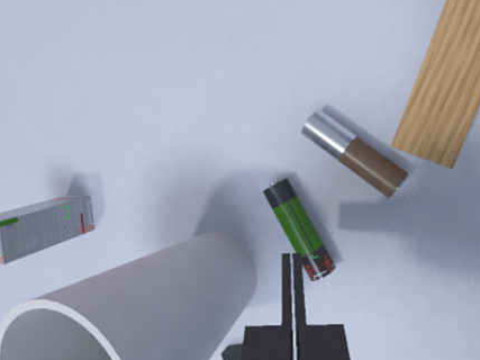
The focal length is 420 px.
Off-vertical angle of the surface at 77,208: 0 deg
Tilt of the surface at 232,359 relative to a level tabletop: 0 deg
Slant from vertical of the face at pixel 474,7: 90 deg
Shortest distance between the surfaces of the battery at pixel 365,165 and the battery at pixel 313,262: 0.023m
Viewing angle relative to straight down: 29 deg
